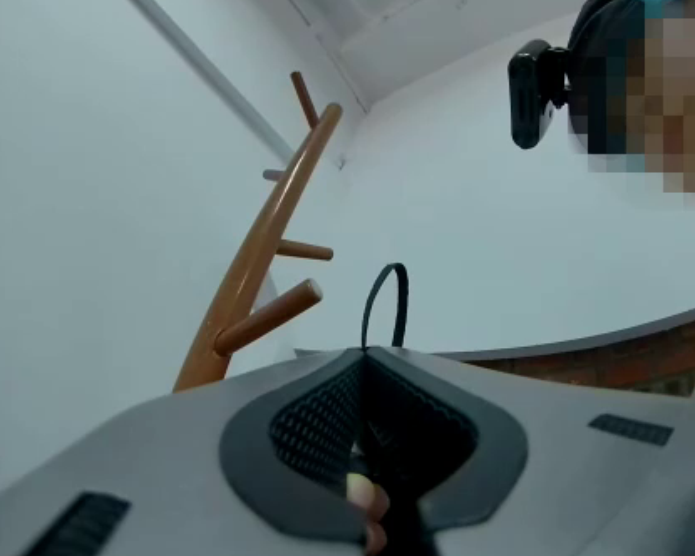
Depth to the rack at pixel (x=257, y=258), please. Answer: 21.8 cm
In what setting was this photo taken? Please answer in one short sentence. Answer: The photo was taken indoors, in a room with plain, pale walls.
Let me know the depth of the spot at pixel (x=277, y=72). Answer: 90.8 cm
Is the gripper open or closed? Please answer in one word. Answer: Open
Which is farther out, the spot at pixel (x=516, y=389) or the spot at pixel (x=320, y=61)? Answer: the spot at pixel (x=320, y=61)
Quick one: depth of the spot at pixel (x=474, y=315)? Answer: 47.5 cm
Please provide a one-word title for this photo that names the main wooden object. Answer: Rack
